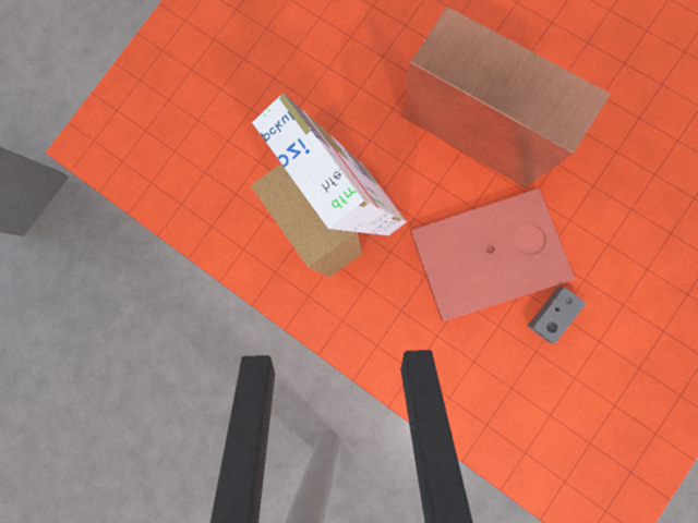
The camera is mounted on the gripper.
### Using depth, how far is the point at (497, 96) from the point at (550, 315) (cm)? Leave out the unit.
27

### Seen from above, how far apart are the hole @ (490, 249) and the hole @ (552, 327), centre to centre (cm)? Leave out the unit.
12

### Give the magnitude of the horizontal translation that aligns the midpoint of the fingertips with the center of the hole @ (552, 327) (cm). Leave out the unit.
23

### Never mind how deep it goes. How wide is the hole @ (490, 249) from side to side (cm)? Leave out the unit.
1

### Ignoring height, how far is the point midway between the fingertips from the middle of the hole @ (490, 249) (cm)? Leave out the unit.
18

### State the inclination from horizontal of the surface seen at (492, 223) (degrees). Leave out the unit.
0

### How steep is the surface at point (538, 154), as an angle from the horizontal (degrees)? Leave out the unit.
90

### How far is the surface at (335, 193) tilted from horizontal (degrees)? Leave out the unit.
15

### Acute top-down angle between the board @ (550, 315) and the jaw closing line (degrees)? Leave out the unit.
49

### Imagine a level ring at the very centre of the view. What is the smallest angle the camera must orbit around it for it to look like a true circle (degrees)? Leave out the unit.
7

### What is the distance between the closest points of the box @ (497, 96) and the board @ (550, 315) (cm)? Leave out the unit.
14

